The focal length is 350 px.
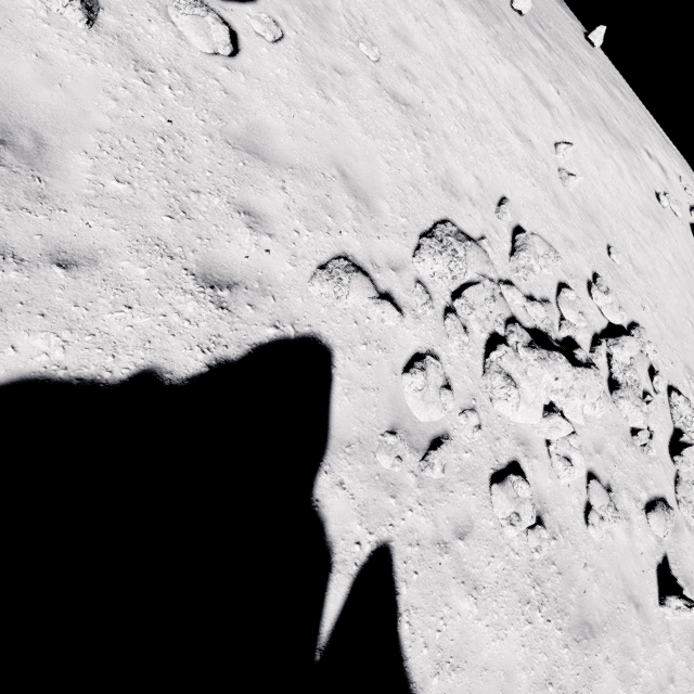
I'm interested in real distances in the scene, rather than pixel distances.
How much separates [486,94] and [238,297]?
966 centimetres

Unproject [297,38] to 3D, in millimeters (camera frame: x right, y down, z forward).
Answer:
(-901, -5637, 6340)

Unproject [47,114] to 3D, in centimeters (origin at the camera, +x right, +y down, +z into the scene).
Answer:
(-323, -251, 374)

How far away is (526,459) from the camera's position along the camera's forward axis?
20.0 ft

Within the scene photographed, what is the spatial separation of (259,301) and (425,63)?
26.6 feet

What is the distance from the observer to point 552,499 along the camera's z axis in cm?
616

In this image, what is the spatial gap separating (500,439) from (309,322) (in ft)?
12.6

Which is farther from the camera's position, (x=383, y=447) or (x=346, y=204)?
(x=346, y=204)

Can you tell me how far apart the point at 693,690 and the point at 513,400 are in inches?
277

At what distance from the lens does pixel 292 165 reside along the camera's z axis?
17.4ft

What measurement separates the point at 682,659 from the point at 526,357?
6851 mm

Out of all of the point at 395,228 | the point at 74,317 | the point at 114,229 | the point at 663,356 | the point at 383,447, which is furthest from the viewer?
the point at 663,356

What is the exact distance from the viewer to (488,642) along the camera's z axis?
4707 mm

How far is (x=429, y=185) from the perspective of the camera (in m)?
7.01

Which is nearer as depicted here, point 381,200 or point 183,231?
point 183,231

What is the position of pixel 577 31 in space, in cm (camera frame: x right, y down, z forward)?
(1056, -1444, 1591)

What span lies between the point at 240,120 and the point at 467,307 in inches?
180

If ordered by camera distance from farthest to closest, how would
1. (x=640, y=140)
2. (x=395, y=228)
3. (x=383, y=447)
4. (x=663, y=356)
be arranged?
(x=640, y=140), (x=663, y=356), (x=395, y=228), (x=383, y=447)

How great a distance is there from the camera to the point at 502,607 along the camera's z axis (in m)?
4.98

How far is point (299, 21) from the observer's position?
6520 millimetres

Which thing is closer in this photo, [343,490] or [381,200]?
[343,490]

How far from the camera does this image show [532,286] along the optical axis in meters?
7.82

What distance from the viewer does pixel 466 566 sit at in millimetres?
4855
